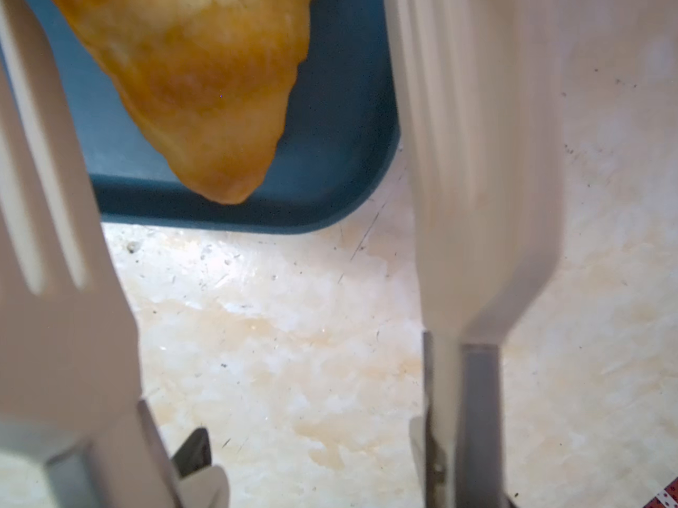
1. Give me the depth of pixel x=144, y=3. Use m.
approx. 0.069m
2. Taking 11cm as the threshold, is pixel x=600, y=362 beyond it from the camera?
yep
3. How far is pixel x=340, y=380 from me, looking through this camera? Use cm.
approx. 18.0cm
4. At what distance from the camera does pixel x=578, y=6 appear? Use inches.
approx. 5.0in
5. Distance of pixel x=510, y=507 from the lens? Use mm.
approx. 66mm
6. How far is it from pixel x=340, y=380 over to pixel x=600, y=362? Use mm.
approx. 161mm
